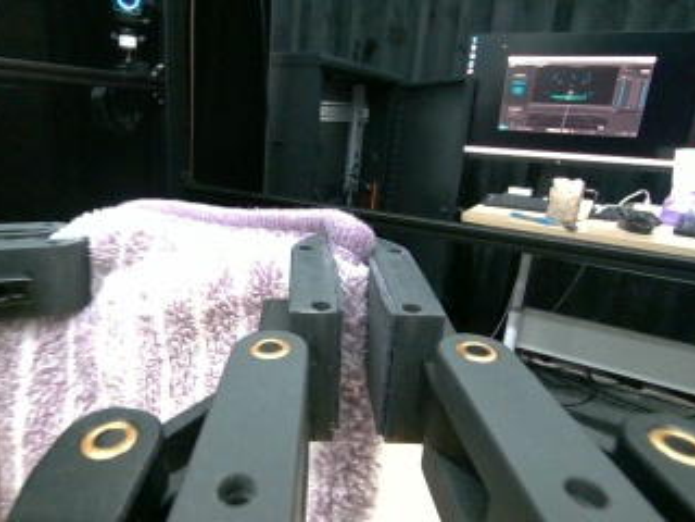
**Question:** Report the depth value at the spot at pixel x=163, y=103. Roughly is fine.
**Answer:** roughly 1.4 m

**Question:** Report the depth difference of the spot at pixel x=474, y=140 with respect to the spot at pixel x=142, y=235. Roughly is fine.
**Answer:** roughly 1.4 m

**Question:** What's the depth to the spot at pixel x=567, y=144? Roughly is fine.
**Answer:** roughly 1.5 m

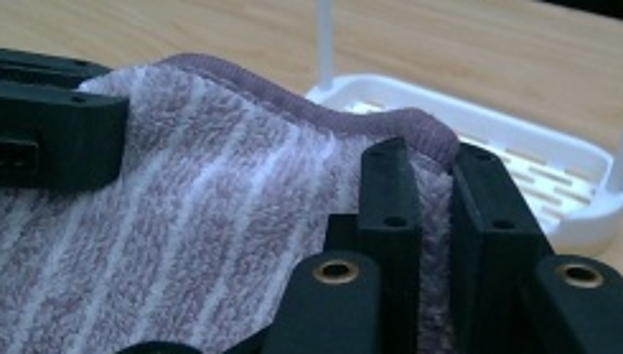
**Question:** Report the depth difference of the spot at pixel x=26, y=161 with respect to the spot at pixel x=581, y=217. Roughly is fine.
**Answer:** roughly -0.1 m

